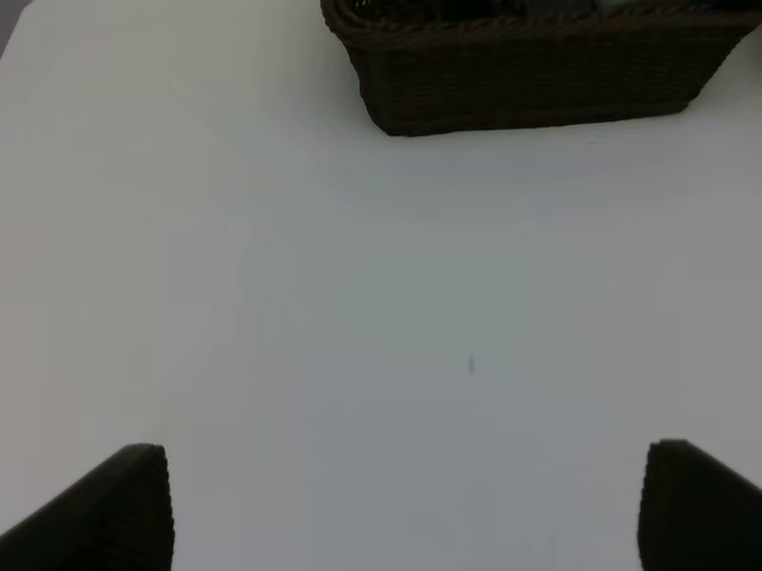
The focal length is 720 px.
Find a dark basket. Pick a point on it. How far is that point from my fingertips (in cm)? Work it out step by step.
Where the fingertips would meet: pixel (407, 465), depth ≈ 12.4 cm
Dark basket: pixel (524, 85), depth ≈ 48.2 cm
Ahead = object depth − fingertip depth = 48.2 − 12.4 = 35.8 cm
Right of the fingertips ≈ 8.8 cm
Down from the fingertips ≈ -16.6 cm
Straight-line distance = √(ahead² + right² + down²) = √(35.8² + 8.8² + (-16.6)²) = 40.4 cm
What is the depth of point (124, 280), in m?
0.45
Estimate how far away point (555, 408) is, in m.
0.41
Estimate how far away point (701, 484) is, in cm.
10.2
